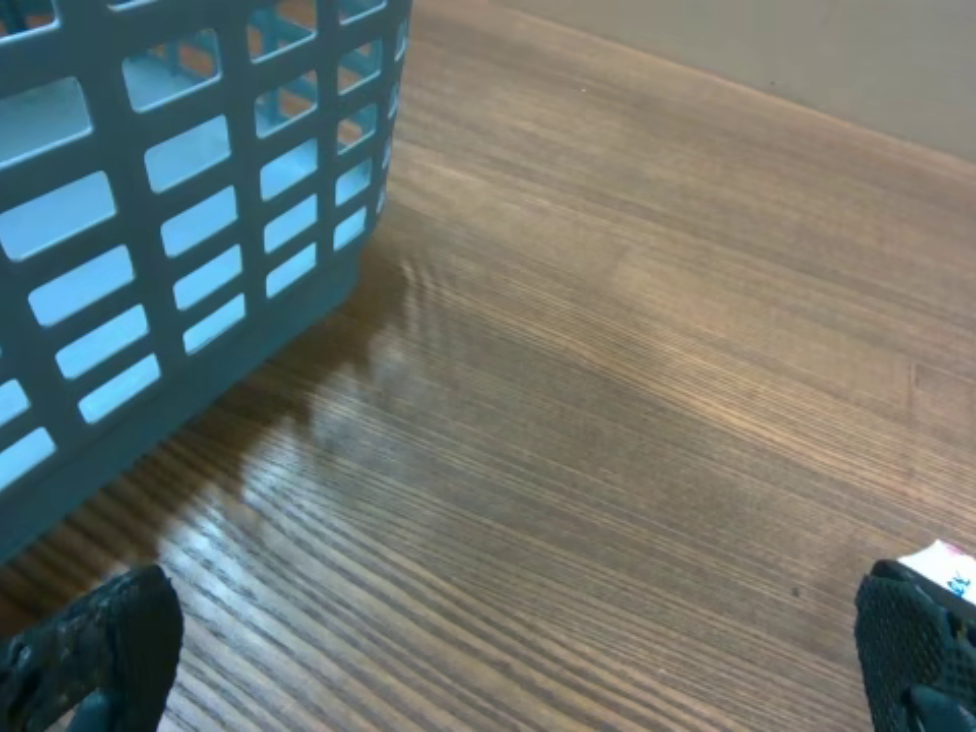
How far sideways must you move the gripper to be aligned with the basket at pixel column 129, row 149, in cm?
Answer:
9.1 centimetres to the left.
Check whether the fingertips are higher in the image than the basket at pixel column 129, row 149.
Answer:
No.
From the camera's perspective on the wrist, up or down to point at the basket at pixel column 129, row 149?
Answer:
Up.
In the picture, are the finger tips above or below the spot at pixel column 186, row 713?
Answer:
Above.
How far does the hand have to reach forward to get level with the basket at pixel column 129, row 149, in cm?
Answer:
About 8.8 centimetres.
